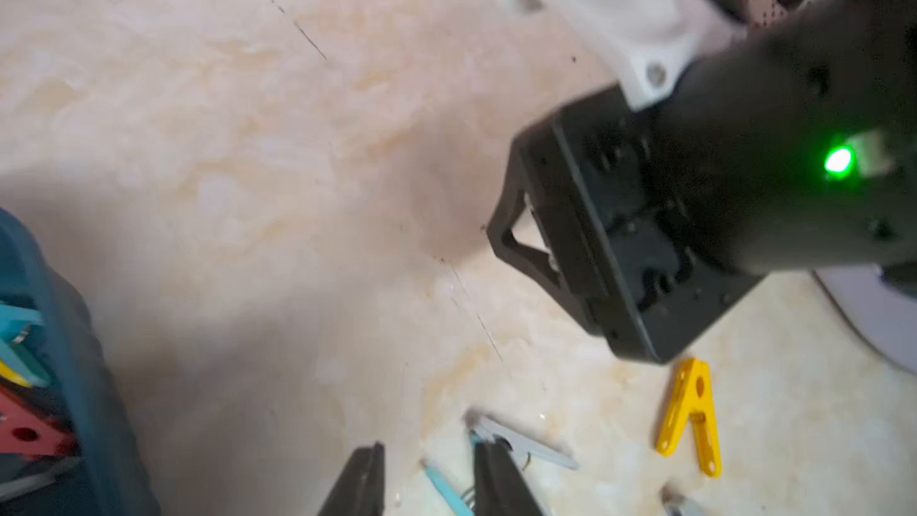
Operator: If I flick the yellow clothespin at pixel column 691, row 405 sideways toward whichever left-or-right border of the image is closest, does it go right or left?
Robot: Right
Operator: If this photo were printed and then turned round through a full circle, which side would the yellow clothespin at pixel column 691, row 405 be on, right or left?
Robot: Right
